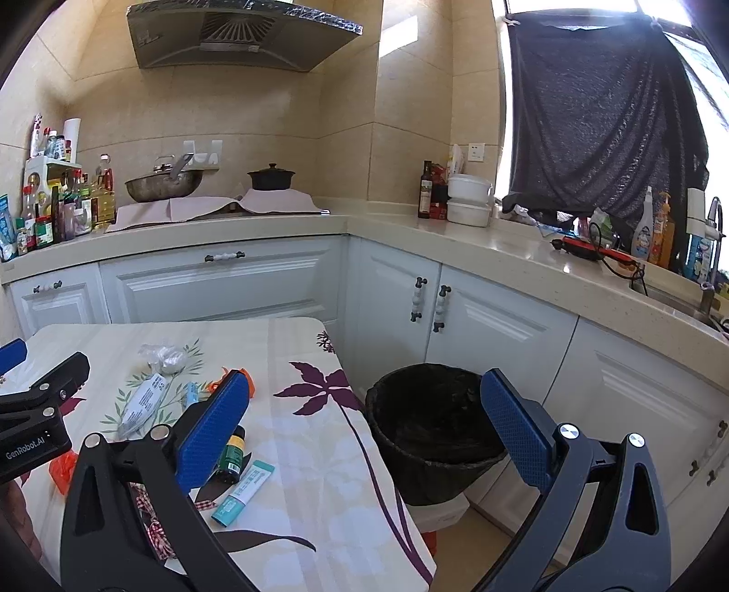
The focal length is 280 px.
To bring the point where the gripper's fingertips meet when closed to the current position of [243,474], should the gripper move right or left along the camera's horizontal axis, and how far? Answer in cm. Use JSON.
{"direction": "left", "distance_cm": 12.3}

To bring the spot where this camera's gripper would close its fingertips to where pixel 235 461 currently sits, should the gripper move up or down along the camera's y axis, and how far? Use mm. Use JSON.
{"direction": "down", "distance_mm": 125}

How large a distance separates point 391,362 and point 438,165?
2.516ft

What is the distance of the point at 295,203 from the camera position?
902mm

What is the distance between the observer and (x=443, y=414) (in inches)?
20.88

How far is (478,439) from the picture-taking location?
0.459 meters

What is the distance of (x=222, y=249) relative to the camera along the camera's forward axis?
700 millimetres

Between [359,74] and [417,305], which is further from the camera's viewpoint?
[359,74]

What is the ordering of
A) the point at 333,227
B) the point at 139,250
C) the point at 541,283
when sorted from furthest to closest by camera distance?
the point at 333,227 → the point at 139,250 → the point at 541,283

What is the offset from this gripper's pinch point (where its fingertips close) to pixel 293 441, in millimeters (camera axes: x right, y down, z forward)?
(-81, 126, 141)

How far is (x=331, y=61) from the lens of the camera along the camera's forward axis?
1.060 meters

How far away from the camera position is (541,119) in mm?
821

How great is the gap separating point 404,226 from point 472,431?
50.9cm

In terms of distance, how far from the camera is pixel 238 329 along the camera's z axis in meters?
0.491

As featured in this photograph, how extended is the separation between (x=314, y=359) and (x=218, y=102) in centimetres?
123.9

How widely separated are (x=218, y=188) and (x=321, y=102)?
2.203 ft

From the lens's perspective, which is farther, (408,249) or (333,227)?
(333,227)

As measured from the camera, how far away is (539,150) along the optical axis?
0.866 metres

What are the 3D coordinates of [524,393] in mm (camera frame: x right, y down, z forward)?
(326, 206, 488)

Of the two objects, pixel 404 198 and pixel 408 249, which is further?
pixel 404 198

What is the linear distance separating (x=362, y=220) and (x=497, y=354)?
535 millimetres

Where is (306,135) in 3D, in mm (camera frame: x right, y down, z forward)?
(-300, -793, 1238)

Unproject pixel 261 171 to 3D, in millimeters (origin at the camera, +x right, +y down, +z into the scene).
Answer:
(-394, -457, 938)

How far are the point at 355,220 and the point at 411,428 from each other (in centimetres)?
62.0

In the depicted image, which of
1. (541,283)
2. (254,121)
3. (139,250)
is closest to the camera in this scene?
(541,283)

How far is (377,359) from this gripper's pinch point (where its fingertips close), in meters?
0.801

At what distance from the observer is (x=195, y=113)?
2.911 feet
